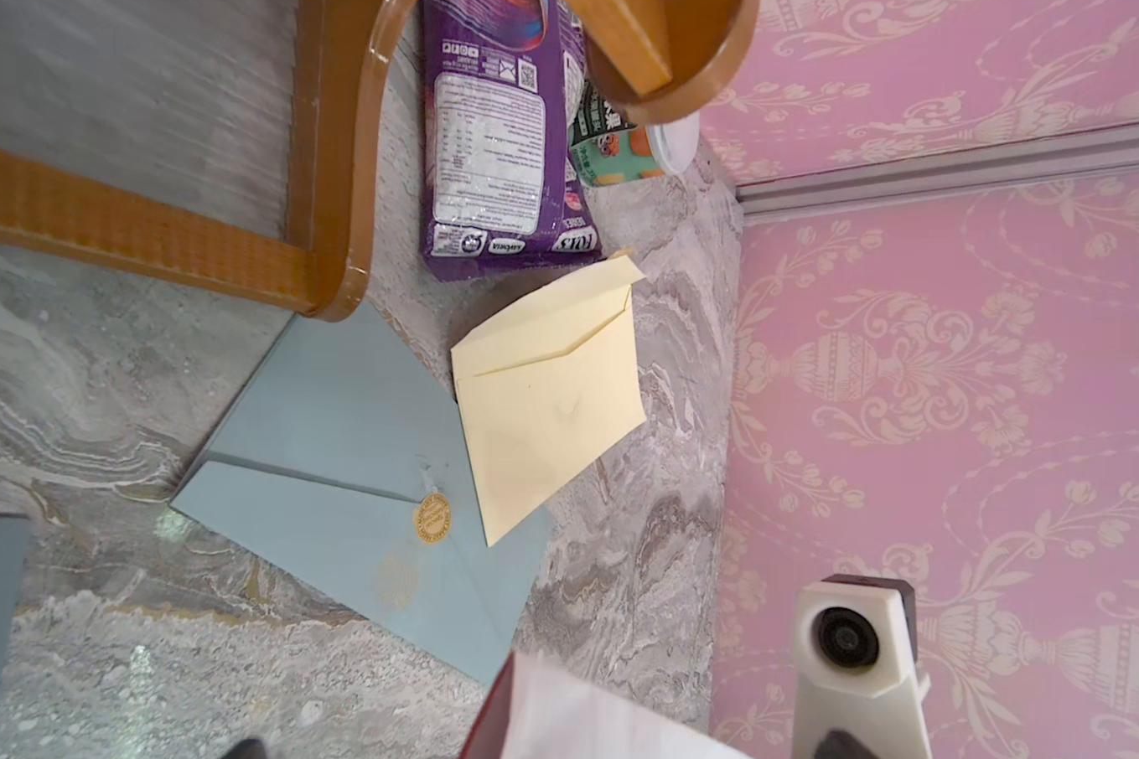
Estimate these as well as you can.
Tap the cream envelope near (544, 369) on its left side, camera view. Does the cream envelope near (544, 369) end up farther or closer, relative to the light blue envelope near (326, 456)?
Farther

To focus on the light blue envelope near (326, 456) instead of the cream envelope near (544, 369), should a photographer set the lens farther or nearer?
Nearer

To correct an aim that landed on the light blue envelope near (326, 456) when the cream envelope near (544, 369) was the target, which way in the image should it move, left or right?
Right

